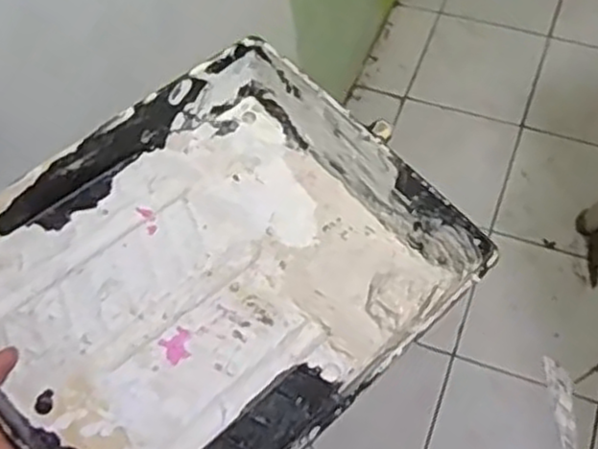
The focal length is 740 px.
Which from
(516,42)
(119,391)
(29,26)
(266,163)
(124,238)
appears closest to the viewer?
(119,391)

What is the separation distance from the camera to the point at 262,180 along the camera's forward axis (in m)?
0.66

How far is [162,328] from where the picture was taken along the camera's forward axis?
569mm

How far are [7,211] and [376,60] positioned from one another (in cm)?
150.3

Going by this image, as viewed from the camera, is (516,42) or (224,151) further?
(516,42)

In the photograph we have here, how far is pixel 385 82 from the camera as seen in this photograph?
1.92 m

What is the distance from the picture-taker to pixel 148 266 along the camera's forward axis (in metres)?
0.59

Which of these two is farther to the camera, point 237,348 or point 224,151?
point 224,151

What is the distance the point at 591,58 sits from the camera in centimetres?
184.0

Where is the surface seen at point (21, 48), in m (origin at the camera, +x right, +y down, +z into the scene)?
(-0.274, -0.177, 0.753)

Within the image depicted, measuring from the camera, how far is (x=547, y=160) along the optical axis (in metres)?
1.71

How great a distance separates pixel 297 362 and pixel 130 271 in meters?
0.15

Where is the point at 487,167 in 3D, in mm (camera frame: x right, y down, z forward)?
(451, -138, 1735)

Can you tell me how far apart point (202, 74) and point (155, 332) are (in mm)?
224

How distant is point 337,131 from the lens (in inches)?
25.23

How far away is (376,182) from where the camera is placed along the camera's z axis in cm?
63.5

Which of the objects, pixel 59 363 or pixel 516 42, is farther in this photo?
pixel 516 42

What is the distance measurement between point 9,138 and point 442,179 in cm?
114.6

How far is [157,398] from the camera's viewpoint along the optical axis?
21.06 inches

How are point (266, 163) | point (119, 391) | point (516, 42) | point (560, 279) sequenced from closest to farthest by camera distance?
point (119, 391)
point (266, 163)
point (560, 279)
point (516, 42)

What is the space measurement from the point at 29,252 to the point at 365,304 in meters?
0.26

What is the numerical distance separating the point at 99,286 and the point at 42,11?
330 mm

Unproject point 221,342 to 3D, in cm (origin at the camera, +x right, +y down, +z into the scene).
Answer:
(-5.6, 8.6, 56.2)
